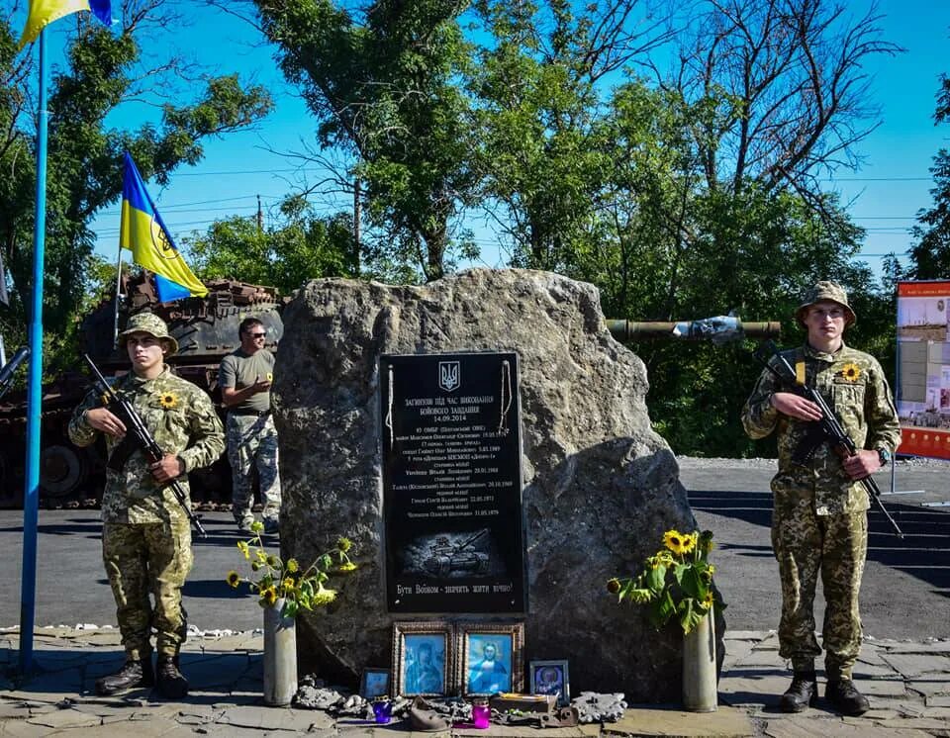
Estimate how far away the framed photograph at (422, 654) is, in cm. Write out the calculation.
Endpoints: (422, 620), (422, 696)
True size: about 36.9 cm
Size in pixels = 696 - 620 = 76 px
Focal length: about 1040 px
Distance from the camera = focal length * true size / size in pixels = 1040 * 36.9 / 76 = 504.9 cm
